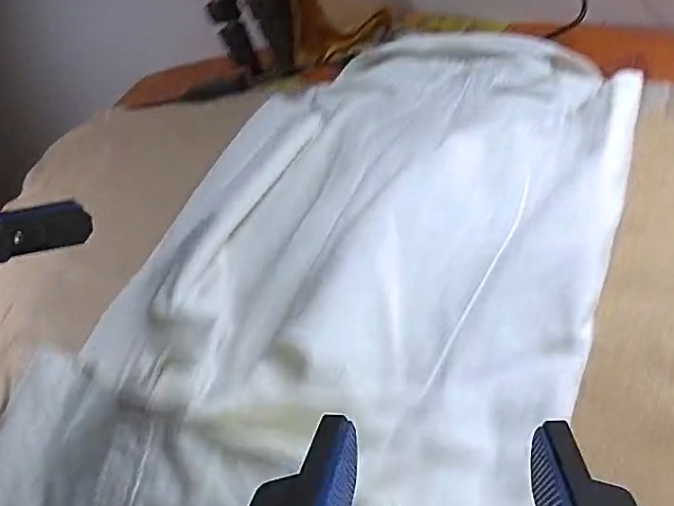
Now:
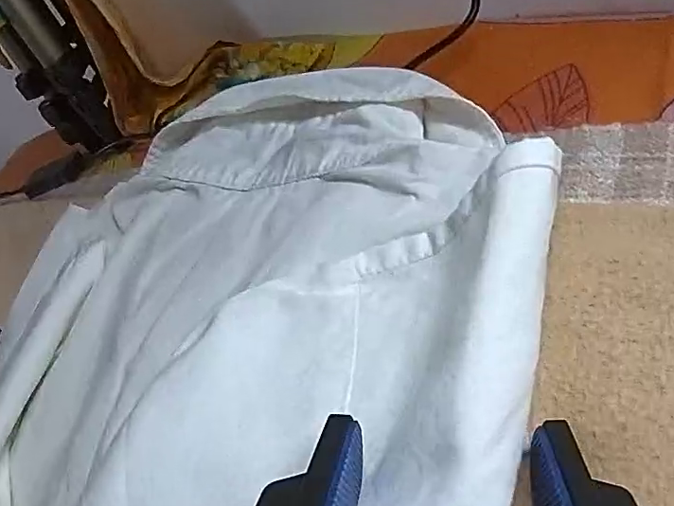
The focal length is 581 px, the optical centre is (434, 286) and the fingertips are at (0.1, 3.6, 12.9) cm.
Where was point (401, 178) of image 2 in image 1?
[547, 91]
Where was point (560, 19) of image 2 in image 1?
[633, 28]
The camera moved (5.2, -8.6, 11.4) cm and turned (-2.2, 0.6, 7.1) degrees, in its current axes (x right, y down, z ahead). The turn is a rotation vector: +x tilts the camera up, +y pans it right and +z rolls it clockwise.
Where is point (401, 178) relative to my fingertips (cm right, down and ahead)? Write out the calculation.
Same point in image 1: (547, 91)
Lens distortion: too large to triangulate
Estimated depth ~ 16.9 cm
Right of the camera = (x - centre x) * depth / focal length = (401 - 434) * 16.9 / 581 = -1.0 cm
Down from the camera = (y - centre y) * depth / focal length = (178 - 286) * 16.9 / 581 = -3.1 cm
Offset = (right, down, depth) - fingertips = (-1.0, -3.1, 16.9) - (0.1, 3.6, 12.9) = (-1.1, -6.7, 4.0) cm
Between the fingers? no
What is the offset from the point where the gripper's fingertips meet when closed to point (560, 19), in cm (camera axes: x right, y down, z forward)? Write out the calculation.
Same point in image 1: (633, 28)
Lens distortion: too large to triangulate
Estimated depth ~ 22.3 cm
Right of the camera ~ 5.3 cm
Down from the camera ~ -11.3 cm
Offset = (right, down, depth) - fingertips = (5.3, -11.3, 22.3) - (0.1, 3.6, 12.9) = (5.2, -14.9, 9.4) cm
Between the fingers? no
